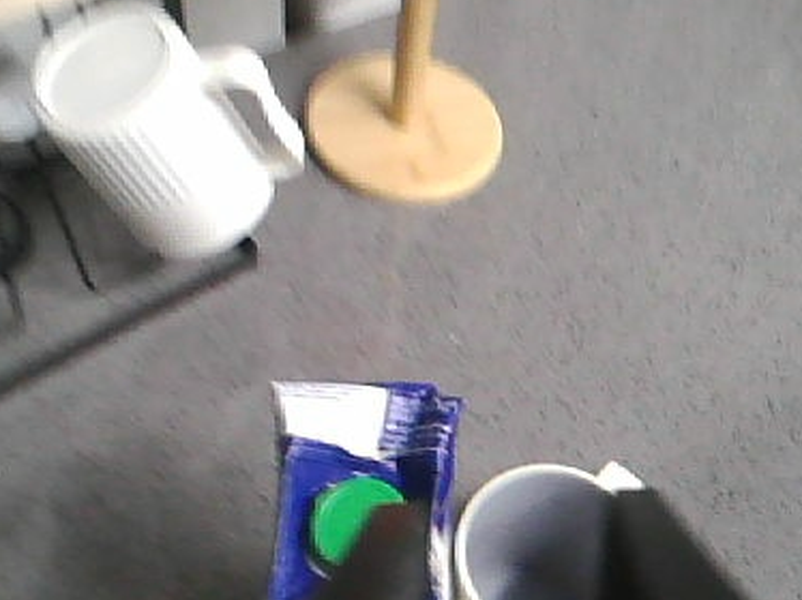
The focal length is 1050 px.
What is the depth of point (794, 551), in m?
0.572
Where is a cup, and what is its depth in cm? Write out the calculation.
Location: (136, 106)
Edges: (94, 185), (249, 49)
Apparent span = √((249 - 94)² + (185 - 49)²) = 206 px
Actual span ≈ 9.6 cm
Distance from the camera = focal length × actual span / apparent span = 1050 × 9.6 / 206 = 48.9 cm
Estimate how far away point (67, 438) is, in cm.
54.6
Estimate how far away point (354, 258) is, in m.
0.655
